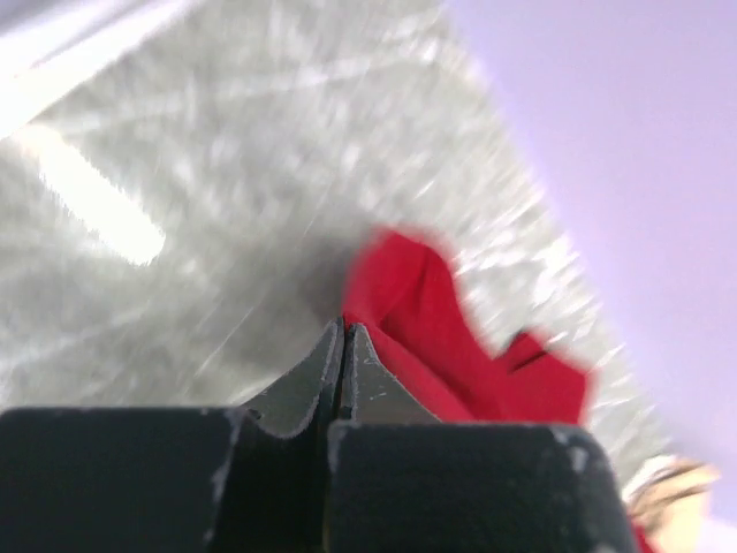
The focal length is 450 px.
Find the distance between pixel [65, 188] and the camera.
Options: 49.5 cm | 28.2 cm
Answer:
28.2 cm
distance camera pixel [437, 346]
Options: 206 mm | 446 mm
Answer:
446 mm
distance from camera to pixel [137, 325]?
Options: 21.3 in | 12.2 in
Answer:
12.2 in
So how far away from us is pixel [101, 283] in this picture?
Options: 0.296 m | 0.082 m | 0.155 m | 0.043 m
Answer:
0.296 m
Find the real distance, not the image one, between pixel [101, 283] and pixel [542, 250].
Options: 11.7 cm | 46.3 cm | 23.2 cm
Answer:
46.3 cm
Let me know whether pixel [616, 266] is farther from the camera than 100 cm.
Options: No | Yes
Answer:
No
